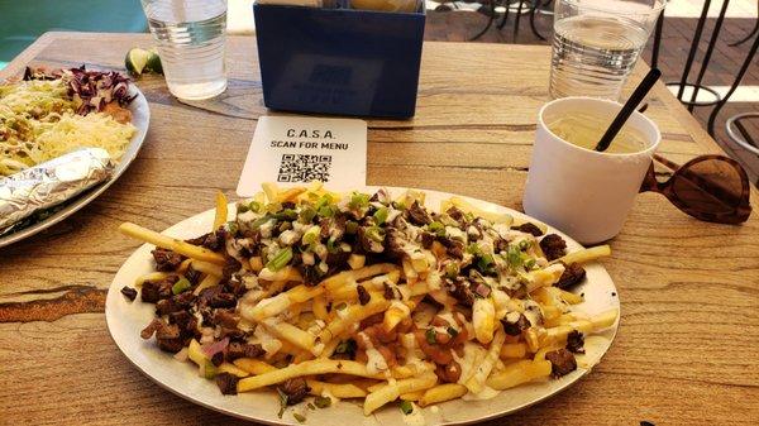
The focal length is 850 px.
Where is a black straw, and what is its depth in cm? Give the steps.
Position in the image: (629, 109)
Edges: (598, 151), (658, 68)
Size in pixels = sqrt((658 - 598)^2 + (151 - 68)^2) = 102 px
True size: about 6.5 cm
Distance from the camera = focal length * true size / size in pixels = 850 * 6.5 / 102 = 54.2 cm
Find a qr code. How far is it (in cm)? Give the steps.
Position in the image: (304, 168)
Edges: (280, 170), (330, 164)
Size in pixels = sqrt((330 - 280)^2 + (170 - 164)^2) = 50 px
True size: about 3.9 cm
Distance from the camera = focal length * true size / size in pixels = 850 * 3.9 / 50 = 66.3 cm
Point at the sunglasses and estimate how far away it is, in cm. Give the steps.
Position in the image: (705, 188)
Edges: (647, 173), (748, 199)
Size in pixels = sqrt((748 - 647)^2 + (199 - 173)^2) = 104 px
True size: about 7.3 cm
Distance from the camera = focal length * true size / size in pixels = 850 * 7.3 / 104 = 59.7 cm
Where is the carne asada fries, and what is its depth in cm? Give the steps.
Position in the image: (367, 297)
Edges: (135, 282), (617, 312)
Size in pixels = sqrt((617 - 135)^2 + (312 - 282)^2) = 483 px
True size: about 26.8 cm
Distance from the camera = focal length * true size / size in pixels = 850 * 26.8 / 483 = 47.2 cm
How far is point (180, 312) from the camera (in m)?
0.472
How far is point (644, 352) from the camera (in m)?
0.499
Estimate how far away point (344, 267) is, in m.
0.475
